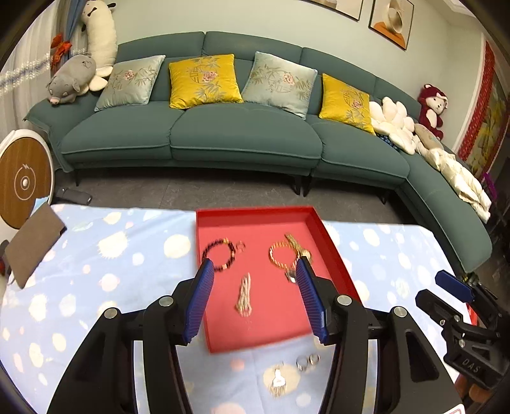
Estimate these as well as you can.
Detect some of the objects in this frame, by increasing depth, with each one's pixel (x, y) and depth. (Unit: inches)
1. silver ring: [302, 362]; 9.0 in
2. silver ring: [314, 359]; 9.2 in
3. beige cord bundle: [243, 306]; 10.9 in
4. red tray: [279, 314]; 11.2 in
5. dark beaded bracelet: [240, 245]; 14.5 in
6. gold wristwatch: [300, 251]; 14.7 in
7. green sofa: [247, 136]; 32.0 in
8. light green pillow: [131, 82]; 32.0 in
9. yellow pillow: [195, 82]; 35.6 in
10. light green pillow: [273, 81]; 39.0 in
11. yellow pillow: [342, 102]; 41.9 in

